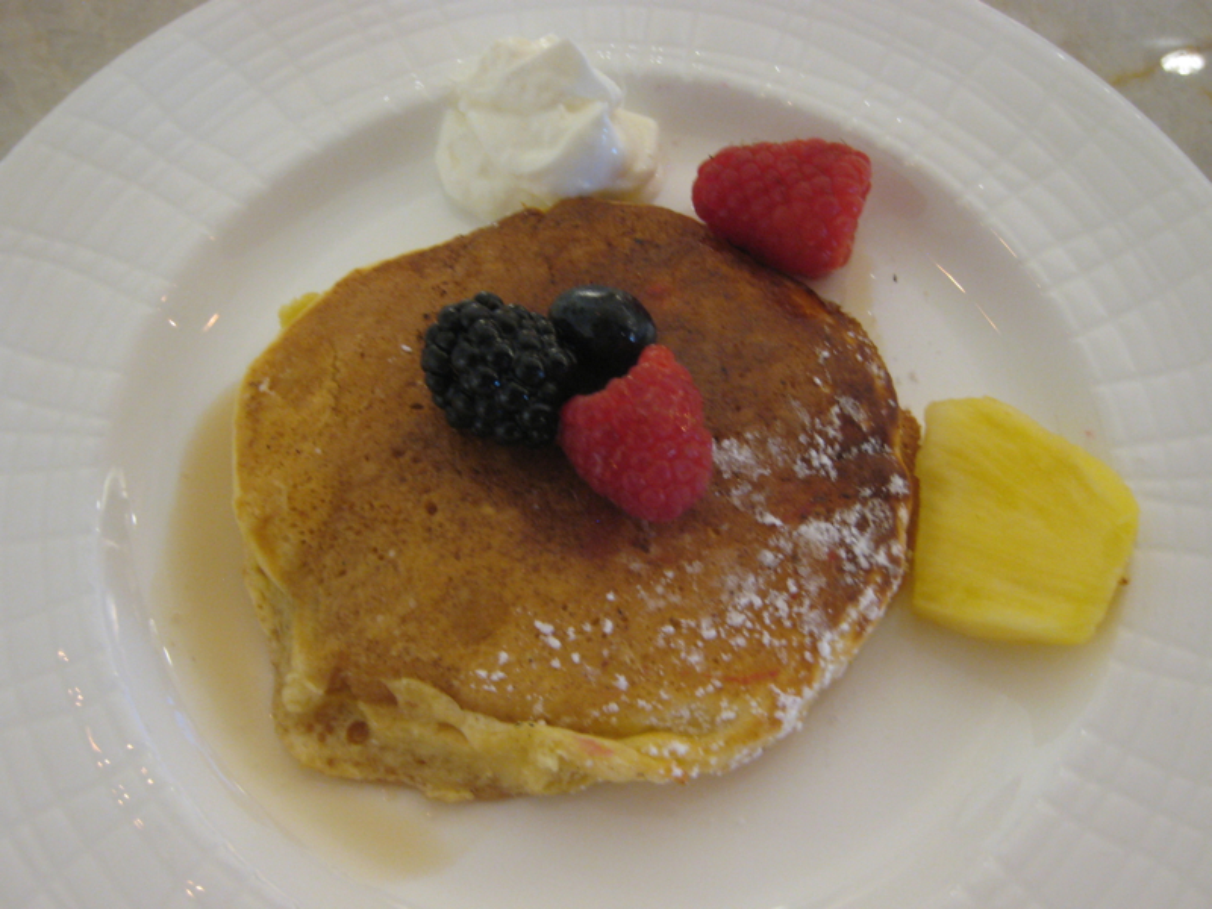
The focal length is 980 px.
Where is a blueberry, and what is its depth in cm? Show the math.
Location: (602, 332)
Opposite edges: (579, 287), (621, 374)
Apparent size = √((621 - 579)² + (374 - 287)²) = 97 px
Physical size ≈ 1.4 cm
Depth = focal length · physical size / apparent size = 980 · 1.4 / 97 = 14.1 cm
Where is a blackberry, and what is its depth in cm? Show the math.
Location: (497, 370)
Opposite edges: (440, 312), (556, 427)
Apparent size = √((556 - 440)² + (427 - 312)²) = 163 px
Physical size ≈ 2.2 cm
Depth = focal length · physical size / apparent size = 980 · 2.2 / 163 = 13.2 cm
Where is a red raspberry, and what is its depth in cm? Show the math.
Location: (787, 202)
Opposite edges: (691, 191), (861, 209)
Apparent size = √((861 - 691)² + (209 - 191)²) = 171 px
Physical size ≈ 2.9 cm
Depth = focal length · physical size / apparent size = 980 · 2.9 / 171 = 16.6 cm
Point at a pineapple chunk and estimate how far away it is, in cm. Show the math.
Location: (1015, 527)
Opposite edges: (946, 400), (1079, 643)
Apparent size = √((1079 - 946)² + (643 - 400)²) = 277 px
Physical size ≈ 4.2 cm
Depth = focal length · physical size / apparent size = 980 · 4.2 / 277 = 14.9 cm
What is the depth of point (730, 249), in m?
0.168
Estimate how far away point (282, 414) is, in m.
0.147
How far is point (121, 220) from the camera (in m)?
0.164
